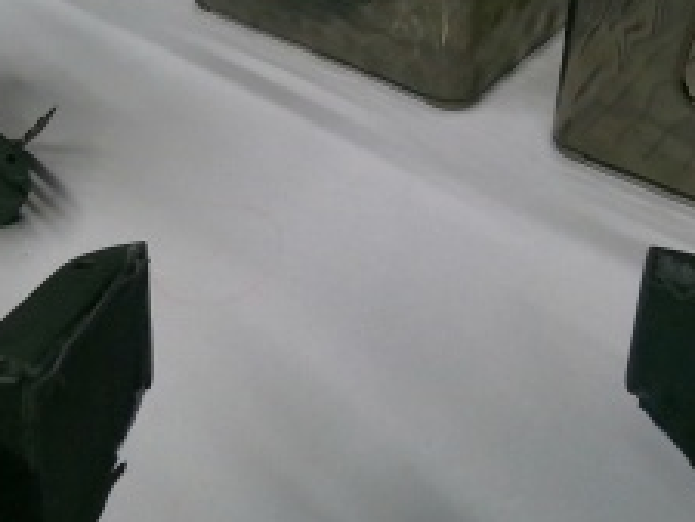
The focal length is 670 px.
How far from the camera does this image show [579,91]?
191mm

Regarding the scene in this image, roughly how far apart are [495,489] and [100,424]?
9.0 centimetres

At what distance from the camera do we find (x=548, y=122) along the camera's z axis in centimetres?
21.6

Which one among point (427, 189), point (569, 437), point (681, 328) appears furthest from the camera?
point (427, 189)

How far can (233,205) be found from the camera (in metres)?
0.206

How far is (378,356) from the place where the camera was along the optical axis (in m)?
0.164

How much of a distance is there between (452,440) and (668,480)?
1.69 inches

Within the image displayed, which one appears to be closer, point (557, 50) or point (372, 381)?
point (372, 381)

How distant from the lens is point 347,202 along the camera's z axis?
20.2 centimetres

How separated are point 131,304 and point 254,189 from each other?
0.126 m

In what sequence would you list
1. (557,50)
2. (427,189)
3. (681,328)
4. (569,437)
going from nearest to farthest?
(681,328) → (569,437) → (427,189) → (557,50)

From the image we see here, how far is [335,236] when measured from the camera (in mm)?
193

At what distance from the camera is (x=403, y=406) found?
0.509 feet

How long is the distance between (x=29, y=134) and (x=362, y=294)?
141 millimetres

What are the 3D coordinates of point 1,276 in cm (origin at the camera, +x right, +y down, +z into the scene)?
(-10.3, 0.5, 19.6)

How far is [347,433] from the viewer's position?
0.152 m

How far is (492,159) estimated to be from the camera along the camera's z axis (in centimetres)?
20.7

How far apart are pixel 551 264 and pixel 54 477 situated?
0.459 feet

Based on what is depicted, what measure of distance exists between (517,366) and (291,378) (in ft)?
0.174

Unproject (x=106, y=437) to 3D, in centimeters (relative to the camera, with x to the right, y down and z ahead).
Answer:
(-2.9, 2.1, 8.0)

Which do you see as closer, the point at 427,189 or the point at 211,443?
the point at 211,443

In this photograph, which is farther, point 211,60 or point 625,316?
point 211,60

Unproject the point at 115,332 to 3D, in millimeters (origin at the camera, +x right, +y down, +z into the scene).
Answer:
(-28, 9, 81)
